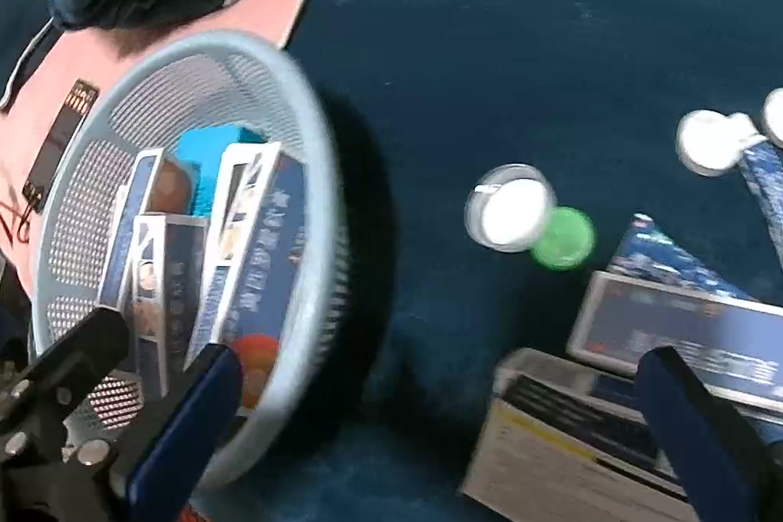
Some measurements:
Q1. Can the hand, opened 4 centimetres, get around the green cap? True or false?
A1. true

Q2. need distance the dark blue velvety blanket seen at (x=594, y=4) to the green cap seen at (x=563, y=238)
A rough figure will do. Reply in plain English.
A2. Just about 15 centimetres.

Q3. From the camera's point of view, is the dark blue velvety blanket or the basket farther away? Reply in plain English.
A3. Looks like the dark blue velvety blanket.

